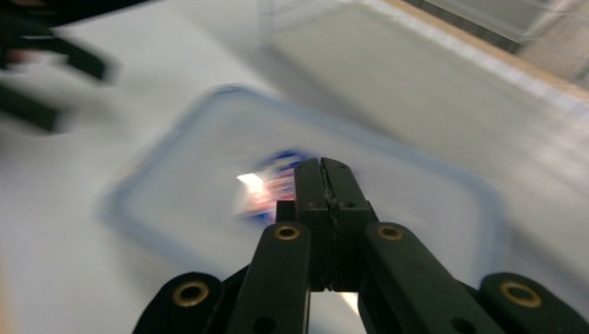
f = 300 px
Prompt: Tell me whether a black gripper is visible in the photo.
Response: Yes, a black gripper is visible.

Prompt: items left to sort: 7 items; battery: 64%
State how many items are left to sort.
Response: 7 items

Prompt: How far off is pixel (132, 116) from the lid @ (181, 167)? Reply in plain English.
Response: Pixel (132, 116) lies at a distance from the lid @ (181, 167) of about 8.2 cm.

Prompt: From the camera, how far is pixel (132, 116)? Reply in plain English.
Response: The distance between the lens and pixel (132, 116) is 28.6 cm.

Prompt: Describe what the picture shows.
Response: A blurry view past a black gripper shows a small shiny, colourful item on a translucent tray-like object with rounded corners, resting on a white surface.

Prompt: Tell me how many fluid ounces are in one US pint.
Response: There are 16 US fluid ounces in one US pint.

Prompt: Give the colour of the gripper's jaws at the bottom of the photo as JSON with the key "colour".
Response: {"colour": "black"}

